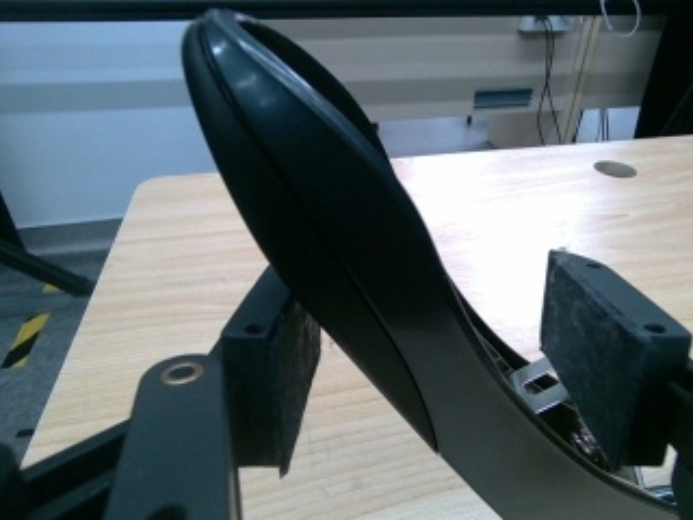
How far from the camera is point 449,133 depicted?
211.6cm

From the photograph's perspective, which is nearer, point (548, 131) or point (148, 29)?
point (148, 29)

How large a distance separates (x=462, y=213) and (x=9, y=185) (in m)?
1.407

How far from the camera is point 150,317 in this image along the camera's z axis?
346 mm

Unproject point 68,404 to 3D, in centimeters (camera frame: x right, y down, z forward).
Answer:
(-16.1, 8.4, 28.5)

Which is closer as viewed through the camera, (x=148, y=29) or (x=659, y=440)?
(x=659, y=440)

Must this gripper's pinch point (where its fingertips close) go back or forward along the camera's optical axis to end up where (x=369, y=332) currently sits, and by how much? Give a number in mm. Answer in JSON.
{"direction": "back", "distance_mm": 46}

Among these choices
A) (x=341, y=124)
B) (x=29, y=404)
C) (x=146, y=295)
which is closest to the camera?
(x=341, y=124)

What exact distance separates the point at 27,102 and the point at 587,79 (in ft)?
5.539

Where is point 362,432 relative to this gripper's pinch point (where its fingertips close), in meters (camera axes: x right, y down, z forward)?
(-0.009, 0.088, 0.148)

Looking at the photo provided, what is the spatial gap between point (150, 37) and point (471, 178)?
1.077 metres

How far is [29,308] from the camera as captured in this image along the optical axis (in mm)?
1291

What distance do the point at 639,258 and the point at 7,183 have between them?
5.136 ft

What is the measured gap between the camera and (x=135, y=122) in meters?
1.352

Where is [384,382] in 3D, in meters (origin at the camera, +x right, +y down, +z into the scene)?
(0.007, 0.022, 0.085)

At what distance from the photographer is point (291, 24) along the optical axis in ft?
4.439

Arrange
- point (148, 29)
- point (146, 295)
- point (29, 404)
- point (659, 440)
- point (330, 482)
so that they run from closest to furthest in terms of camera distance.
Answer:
point (659, 440), point (330, 482), point (146, 295), point (29, 404), point (148, 29)

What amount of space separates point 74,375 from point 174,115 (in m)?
1.206

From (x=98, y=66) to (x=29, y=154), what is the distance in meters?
0.324

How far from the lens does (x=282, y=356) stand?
7.5cm

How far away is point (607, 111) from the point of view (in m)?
1.644

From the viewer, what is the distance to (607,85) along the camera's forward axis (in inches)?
62.03

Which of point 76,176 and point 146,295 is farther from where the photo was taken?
point 76,176

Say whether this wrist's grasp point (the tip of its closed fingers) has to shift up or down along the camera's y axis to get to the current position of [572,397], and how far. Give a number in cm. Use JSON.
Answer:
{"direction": "down", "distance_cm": 1.9}

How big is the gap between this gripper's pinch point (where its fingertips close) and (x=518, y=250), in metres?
0.323

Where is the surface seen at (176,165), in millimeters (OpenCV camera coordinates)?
(-504, -282, 1447)

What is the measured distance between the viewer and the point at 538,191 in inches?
19.56
